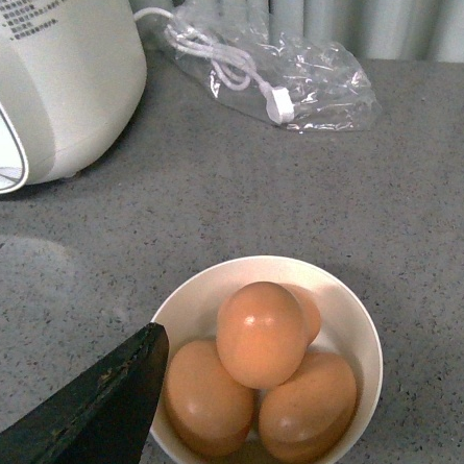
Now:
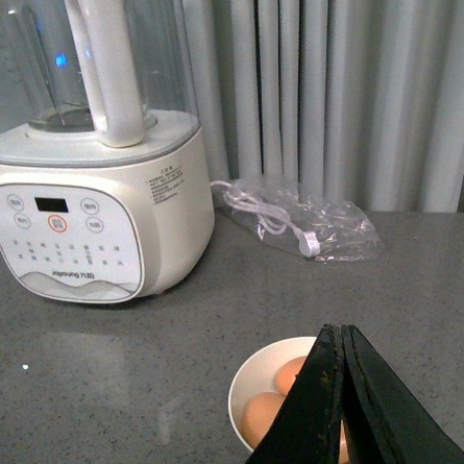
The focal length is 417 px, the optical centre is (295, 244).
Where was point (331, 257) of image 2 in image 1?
[309, 124]
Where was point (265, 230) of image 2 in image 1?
[221, 85]
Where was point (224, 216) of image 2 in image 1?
[167, 62]
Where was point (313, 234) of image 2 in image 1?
[285, 91]
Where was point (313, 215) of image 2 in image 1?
[285, 63]
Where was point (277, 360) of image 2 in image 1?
[224, 287]
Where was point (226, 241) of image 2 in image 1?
[169, 99]
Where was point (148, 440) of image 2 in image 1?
[41, 398]
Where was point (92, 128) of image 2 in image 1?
out of view
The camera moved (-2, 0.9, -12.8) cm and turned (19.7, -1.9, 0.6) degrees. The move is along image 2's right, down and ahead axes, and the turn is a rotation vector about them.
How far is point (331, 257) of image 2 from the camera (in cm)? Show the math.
Same point in image 1: (309, 124)
Lens distortion: small
Corrected for the turn = (309, 124) rotated by (-19.7, 1.9, -0.6) degrees = (322, 270)
Parallax in y = 270 - 257 = 13 px
Pixels from centre = 270 - 244 = 26 px
Depth = (focal length × move down - pixels from centre × move ahead) / parallax = (417 × 0.9 - 26 × (-12.8)) / 13 = (375.3 - (-332.8)) / 13 = 708.1 / 13 = 54.5 cm
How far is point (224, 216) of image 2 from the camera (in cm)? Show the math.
Same point in image 1: (167, 62)
Lens distortion: small
Corrected for the turn = (167, 62) rotated by (-19.7, 1.9, -0.6) degrees = (191, 218)
Parallax in x = 191 - 224 = -33 px
Pixels from centre = 191 - 295 = -104 px
Depth = (focal length × move right - pixels from centre × move ahead) / parallax = (417 × (-2) - (-104) × (-12.8)) / (-33) = (-834 - 1331.2) / (-33) = -2165.2 / (-33) = 65.6 cm
